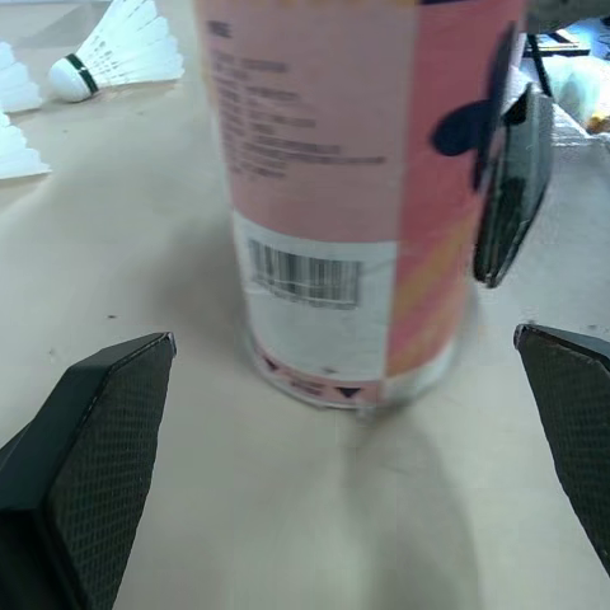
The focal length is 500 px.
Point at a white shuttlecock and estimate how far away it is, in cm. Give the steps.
Pixel: (130, 47)
Edges: (61, 58), (169, 34)
Size in the image = √((169 - 61)² + (58 - 34)²) = 111 px
Actual size ≈ 6.8 cm
Depth = focal length × actual size / size in the image = 500 × 6.8 / 111 = 30.6 cm
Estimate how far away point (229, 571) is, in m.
0.109
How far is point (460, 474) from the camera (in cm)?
12.5
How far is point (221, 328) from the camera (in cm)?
16.4
